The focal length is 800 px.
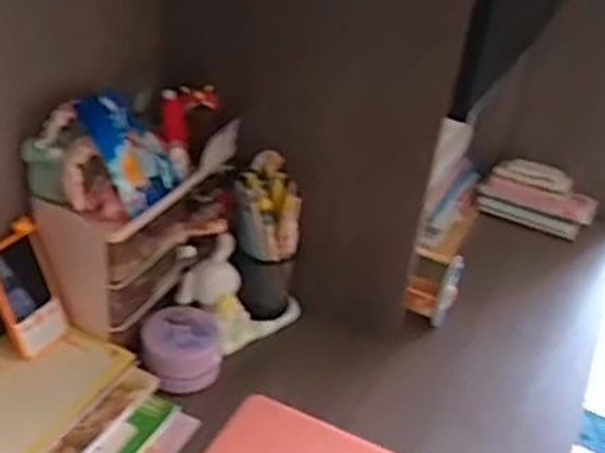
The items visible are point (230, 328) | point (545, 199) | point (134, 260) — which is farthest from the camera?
point (545, 199)

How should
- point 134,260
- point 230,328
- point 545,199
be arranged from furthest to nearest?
1. point 545,199
2. point 230,328
3. point 134,260

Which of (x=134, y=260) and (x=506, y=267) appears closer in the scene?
(x=134, y=260)

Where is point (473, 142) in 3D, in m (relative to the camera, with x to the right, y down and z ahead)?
(0.253, -0.125, 1.202)

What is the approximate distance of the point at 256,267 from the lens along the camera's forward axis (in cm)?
87.7

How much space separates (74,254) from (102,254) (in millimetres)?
33

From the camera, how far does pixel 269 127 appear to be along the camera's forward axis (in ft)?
2.884

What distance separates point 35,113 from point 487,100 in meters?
0.637

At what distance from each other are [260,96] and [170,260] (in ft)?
0.666

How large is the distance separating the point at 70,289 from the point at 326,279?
0.948 feet

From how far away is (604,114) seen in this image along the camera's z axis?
1.174 meters

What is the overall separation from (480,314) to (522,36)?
430mm

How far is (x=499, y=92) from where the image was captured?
1.120m

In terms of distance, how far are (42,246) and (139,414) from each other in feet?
0.621

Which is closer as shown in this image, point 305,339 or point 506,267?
point 305,339

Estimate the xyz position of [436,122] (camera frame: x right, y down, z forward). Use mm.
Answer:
(127, -99, 772)

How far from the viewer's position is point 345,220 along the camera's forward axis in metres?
0.871

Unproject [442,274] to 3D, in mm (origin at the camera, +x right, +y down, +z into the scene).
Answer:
(160, 55, 923)

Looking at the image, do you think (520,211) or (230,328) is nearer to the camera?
(230,328)

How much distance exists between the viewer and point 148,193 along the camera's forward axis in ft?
2.509

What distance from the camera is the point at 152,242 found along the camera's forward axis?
2.574 feet

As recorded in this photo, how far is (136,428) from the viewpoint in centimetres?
76.3

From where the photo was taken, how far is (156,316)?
849 millimetres
